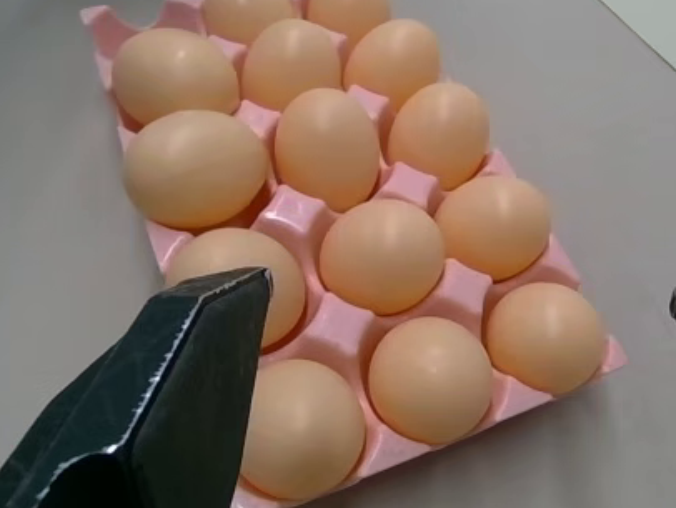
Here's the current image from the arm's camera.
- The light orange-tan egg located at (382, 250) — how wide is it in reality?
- Best guess: 0.041 m.
